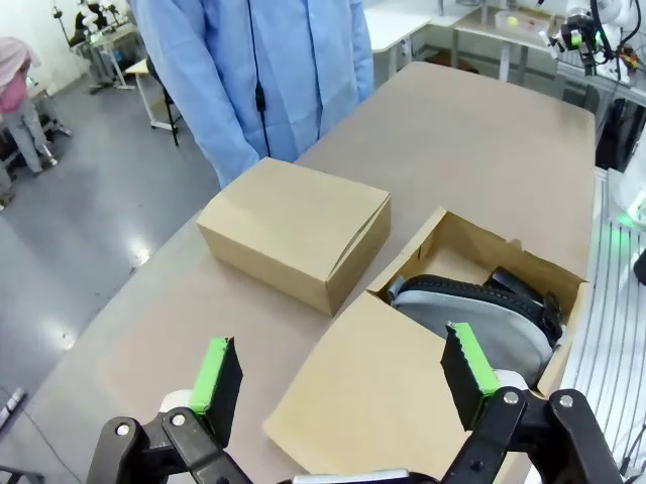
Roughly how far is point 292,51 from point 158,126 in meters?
2.53

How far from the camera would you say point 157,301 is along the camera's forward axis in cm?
53.5

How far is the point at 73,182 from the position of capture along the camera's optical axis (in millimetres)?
2361

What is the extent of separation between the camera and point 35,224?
208.6 cm

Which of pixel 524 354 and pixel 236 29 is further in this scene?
pixel 236 29

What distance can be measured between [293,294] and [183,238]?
0.806 feet

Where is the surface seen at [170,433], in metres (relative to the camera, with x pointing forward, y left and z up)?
(0.083, 0.041, -0.049)

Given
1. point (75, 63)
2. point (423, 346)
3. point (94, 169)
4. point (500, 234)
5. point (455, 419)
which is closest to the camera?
point (455, 419)

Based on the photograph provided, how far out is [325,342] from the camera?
1.304 feet

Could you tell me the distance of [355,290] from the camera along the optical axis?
53.5cm

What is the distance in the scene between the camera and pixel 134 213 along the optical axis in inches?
81.09

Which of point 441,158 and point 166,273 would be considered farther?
point 441,158

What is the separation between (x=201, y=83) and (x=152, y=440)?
2.007 feet

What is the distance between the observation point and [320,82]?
2.403ft

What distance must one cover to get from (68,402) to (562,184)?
1026mm

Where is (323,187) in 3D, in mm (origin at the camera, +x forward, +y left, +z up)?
(544, -1, 90)

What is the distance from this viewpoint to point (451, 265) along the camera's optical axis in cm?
54.1

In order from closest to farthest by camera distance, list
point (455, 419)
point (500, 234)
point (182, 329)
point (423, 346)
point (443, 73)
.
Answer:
1. point (455, 419)
2. point (423, 346)
3. point (182, 329)
4. point (500, 234)
5. point (443, 73)

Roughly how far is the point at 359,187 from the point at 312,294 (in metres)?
0.18

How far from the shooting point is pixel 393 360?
37.8cm

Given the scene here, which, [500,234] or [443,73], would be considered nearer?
[500,234]

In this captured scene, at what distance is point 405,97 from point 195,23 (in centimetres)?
60.1

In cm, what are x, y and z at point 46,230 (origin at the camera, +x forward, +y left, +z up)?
(203.0, 191.5, 11.8)
